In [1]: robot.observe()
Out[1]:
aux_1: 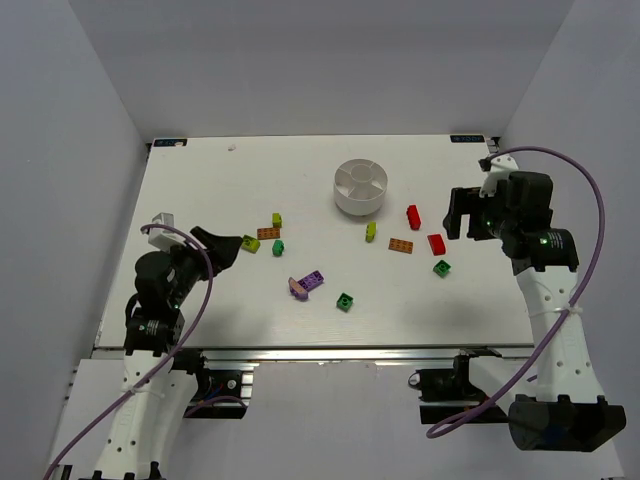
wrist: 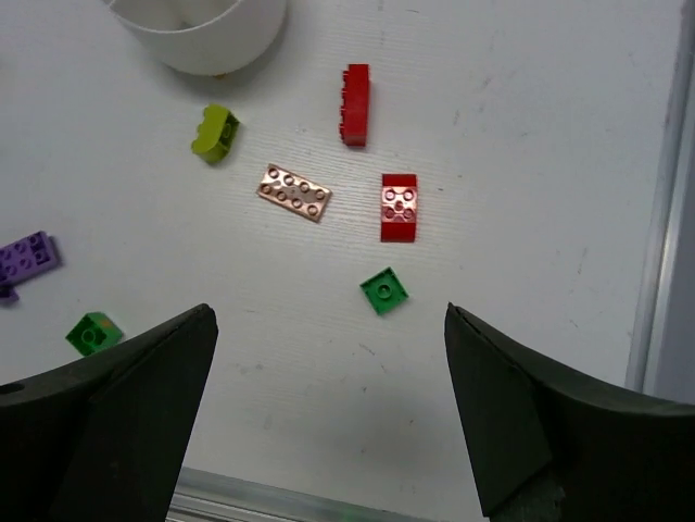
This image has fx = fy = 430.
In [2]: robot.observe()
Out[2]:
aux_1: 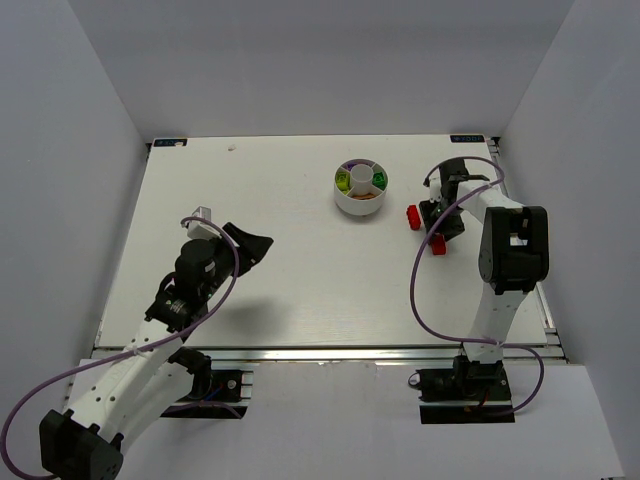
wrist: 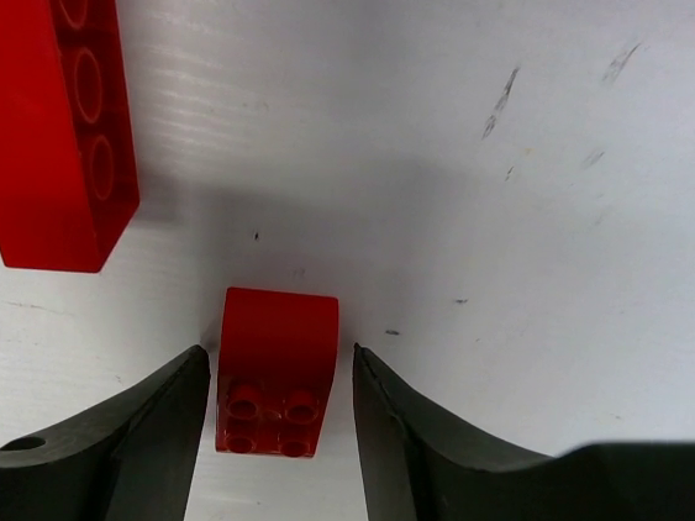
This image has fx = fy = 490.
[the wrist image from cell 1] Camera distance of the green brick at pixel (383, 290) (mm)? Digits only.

380

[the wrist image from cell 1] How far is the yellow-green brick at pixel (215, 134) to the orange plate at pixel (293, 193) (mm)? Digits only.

85

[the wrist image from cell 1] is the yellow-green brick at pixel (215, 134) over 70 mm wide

no

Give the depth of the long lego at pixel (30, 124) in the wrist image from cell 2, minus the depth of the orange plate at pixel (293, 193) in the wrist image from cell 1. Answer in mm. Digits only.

-315

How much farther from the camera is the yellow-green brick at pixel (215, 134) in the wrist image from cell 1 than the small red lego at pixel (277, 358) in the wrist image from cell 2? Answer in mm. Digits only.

248

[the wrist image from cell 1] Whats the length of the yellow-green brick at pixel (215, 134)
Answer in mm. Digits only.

52

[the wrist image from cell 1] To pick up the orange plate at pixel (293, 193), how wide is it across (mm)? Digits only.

32

